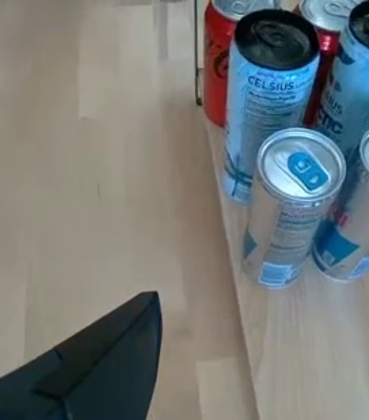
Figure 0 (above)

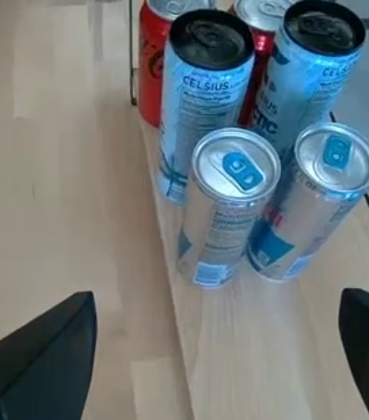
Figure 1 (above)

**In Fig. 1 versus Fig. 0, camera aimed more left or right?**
right

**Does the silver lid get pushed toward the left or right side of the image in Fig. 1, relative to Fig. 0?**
left

